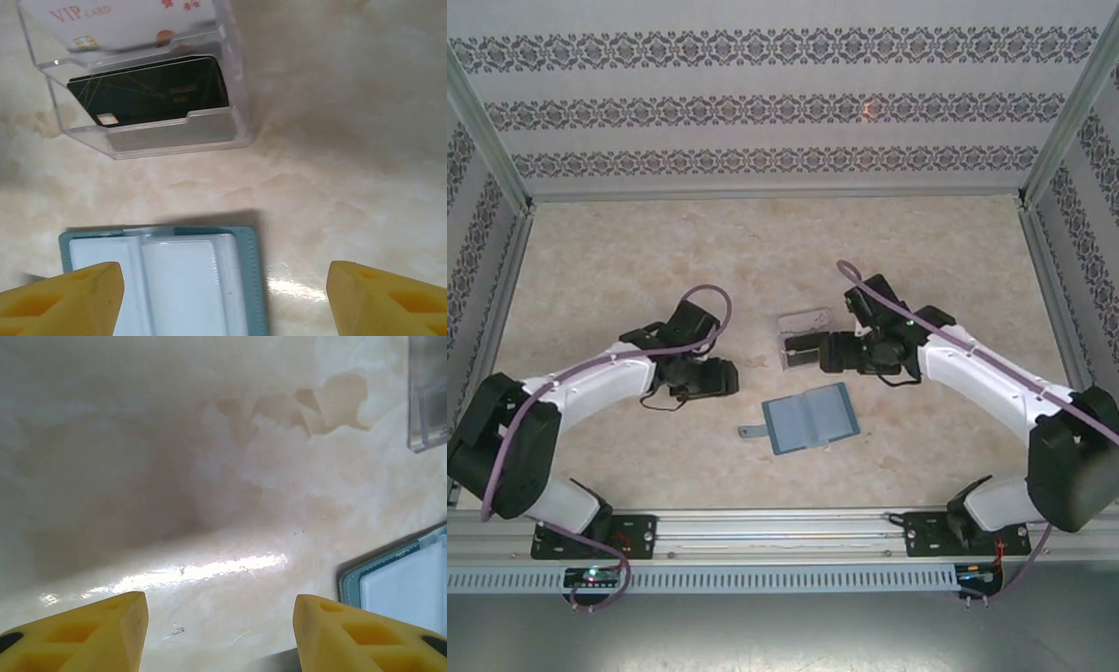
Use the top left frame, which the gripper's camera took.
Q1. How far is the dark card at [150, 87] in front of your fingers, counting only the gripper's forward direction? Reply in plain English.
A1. Measured along the approach axis, the fingertips are short of the dark card at [150, 87] by 8.2 cm.

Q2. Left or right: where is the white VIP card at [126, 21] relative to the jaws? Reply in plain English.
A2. Measured against the claw, the white VIP card at [126, 21] lies left.

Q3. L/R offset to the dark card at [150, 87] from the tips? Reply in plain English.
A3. The left/right gap between the gripper fingers and the dark card at [150, 87] measures 3.9 cm left.

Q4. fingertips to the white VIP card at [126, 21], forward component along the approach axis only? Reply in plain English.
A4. In the pointing direction, the distance still to close between the jaws and the white VIP card at [126, 21] is 9.0 cm.

